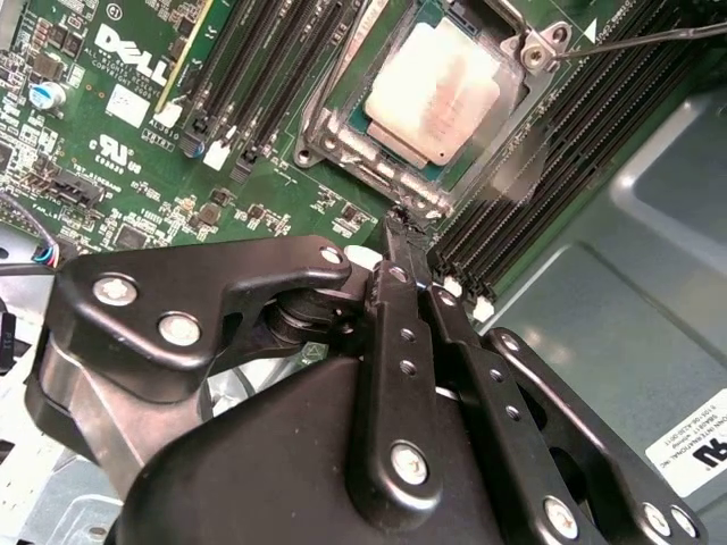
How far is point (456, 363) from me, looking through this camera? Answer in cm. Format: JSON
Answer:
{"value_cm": 10.0}
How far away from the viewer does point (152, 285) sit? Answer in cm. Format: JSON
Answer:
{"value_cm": 7.6}
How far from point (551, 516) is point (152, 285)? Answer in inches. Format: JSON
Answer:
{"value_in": 2.8}
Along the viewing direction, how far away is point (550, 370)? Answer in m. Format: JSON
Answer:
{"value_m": 0.115}
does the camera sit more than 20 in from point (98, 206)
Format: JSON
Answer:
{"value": false}
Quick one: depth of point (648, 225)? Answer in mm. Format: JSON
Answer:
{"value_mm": 176}
